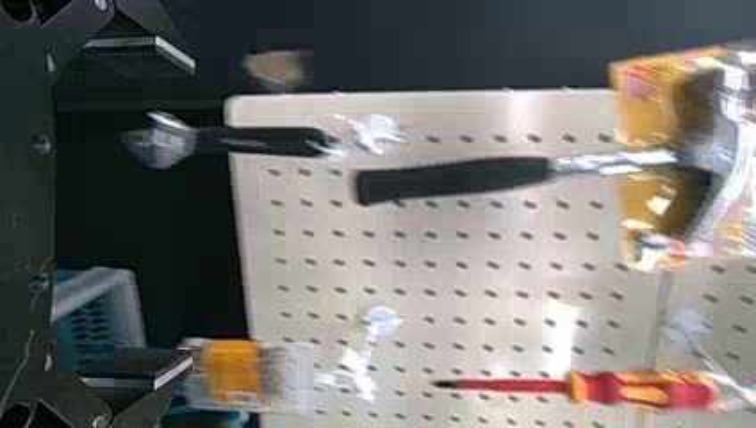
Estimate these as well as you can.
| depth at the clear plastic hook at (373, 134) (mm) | 341 |
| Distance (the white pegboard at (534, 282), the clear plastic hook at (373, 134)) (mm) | 204 |
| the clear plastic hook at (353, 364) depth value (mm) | 403 |
